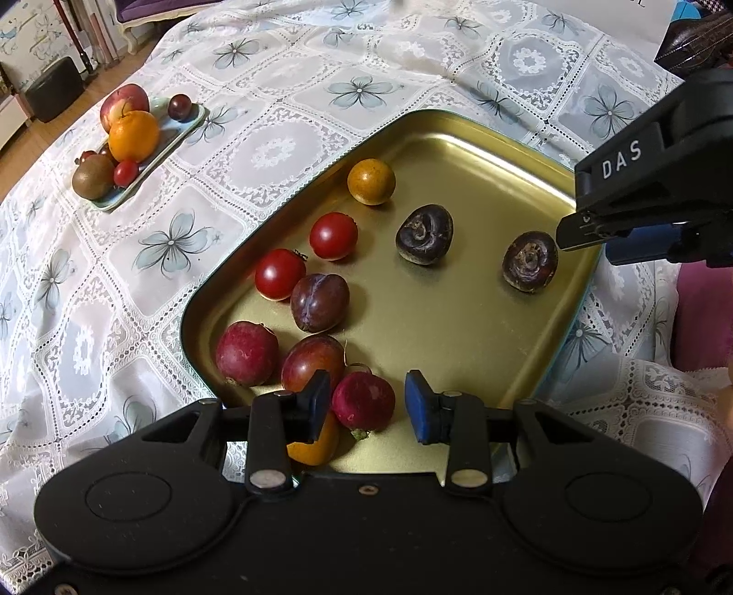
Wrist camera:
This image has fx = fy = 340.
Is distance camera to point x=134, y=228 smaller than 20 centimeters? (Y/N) N
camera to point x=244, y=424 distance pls Looks like 9.2 centimeters.
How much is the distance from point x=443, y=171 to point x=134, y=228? Best guess: 30.7 centimeters.
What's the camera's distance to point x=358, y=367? 20.9 centimeters from the camera.
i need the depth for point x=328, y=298 21.0 centimeters.
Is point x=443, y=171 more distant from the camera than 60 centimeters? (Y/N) N
